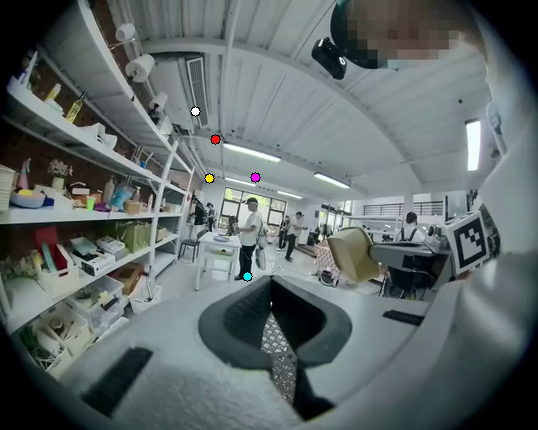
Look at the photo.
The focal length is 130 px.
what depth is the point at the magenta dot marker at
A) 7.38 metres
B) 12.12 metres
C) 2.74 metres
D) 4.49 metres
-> D)
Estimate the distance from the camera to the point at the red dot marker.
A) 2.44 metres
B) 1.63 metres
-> A)
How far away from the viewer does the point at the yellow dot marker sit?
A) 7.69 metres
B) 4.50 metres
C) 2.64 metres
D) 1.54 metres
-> B)
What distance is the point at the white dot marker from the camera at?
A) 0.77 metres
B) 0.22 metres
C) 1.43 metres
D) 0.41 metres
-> C)
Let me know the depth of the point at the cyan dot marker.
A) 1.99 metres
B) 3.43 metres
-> A)
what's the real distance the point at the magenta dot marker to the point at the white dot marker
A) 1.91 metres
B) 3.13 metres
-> B)
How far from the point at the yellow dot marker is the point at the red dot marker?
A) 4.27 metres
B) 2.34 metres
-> B)
